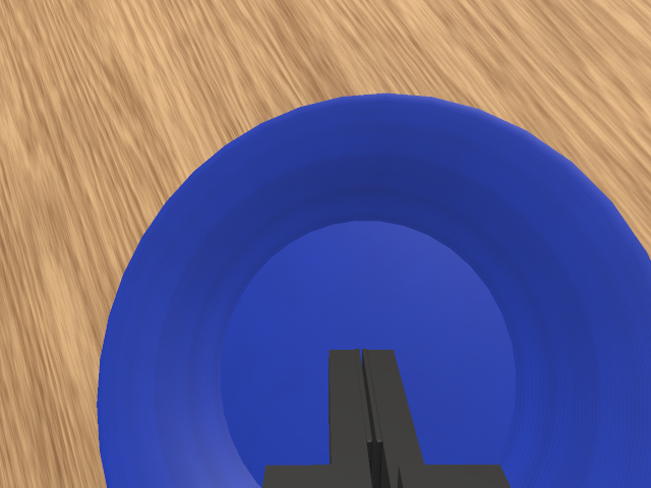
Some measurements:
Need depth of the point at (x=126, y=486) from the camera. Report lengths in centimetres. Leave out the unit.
17.3
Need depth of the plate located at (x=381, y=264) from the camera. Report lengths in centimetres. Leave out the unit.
17.7
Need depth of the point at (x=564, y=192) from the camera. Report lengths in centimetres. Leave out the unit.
14.5
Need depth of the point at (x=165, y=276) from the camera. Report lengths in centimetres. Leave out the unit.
19.3
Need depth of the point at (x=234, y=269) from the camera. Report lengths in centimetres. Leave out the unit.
19.4
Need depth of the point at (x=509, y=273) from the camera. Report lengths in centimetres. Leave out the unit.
15.8
